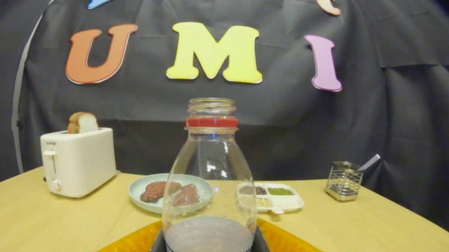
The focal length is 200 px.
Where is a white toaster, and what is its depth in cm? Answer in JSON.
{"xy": [78, 154], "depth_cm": 36.8}
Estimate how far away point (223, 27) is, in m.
0.64
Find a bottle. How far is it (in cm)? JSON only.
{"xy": [209, 199], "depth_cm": 9.8}
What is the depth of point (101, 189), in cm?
45.3
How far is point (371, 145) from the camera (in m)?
0.73
